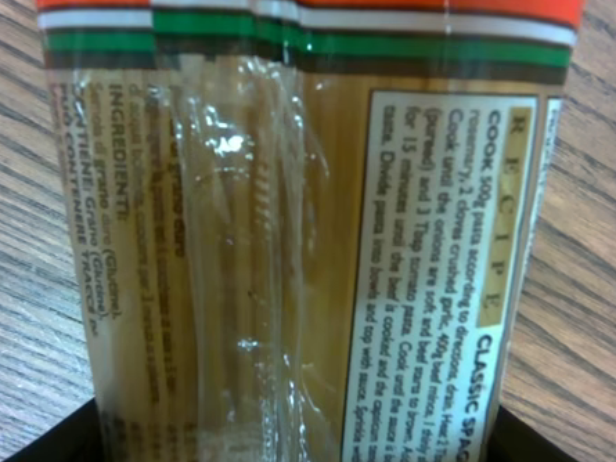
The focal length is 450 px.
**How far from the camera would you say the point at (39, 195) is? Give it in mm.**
94

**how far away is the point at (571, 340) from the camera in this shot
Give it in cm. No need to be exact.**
11

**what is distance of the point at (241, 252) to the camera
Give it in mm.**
59

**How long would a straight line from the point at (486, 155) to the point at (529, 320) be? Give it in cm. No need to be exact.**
7

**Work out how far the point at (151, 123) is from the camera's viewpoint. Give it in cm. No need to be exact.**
5

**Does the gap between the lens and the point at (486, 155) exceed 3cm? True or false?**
true

